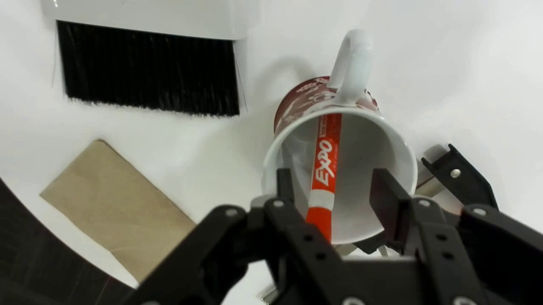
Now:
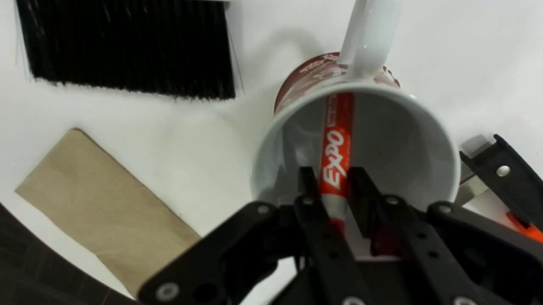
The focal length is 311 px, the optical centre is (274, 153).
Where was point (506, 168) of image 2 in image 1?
[458, 171]
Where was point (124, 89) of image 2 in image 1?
[147, 107]
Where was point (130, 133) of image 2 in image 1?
[148, 143]
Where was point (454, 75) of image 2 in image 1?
[415, 97]
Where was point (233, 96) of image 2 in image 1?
[238, 113]
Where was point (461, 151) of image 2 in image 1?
[423, 158]
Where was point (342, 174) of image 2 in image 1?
[331, 174]
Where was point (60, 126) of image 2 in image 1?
[85, 138]
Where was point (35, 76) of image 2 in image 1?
[70, 96]
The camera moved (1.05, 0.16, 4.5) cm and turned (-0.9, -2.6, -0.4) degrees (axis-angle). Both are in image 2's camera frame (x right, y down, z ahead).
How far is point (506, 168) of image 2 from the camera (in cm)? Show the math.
In image 1: (458, 171)
Lens distortion: small
Corrected for the turn = (458, 171) rotated by (0.9, 2.6, 0.4) degrees = (477, 168)
Disparity in x = 477 − 506 = -29 px
Pixels from centre = 477 − 274 = 203 px
Depth = (focal length × move right − pixels from centre × move ahead) ÷ disparity = (311 × 1.05 − 203 × 4.5) ÷ (-29) = (326.55 − 913.5) ÷ (-29) = -586.95 ÷ (-29) = 20.2 cm
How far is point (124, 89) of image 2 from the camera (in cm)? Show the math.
In image 1: (147, 107)
Lens distortion: small
Corrected for the turn = (147, 107) rotated by (0.9, 2.6, 0.4) degrees = (163, 102)
Disparity in x = 163 − 124 = 39 px
Pixels from centre = 163 − 274 = -111 px
Depth = (focal length × move right − pixels from centre × move ahead) ÷ disparity = (311 × 1.05 − (-111) × 4.5) ÷ 39 = (326.55 − (-499.5)) ÷ 39 = 826.05 ÷ 39 = 21.2 cm
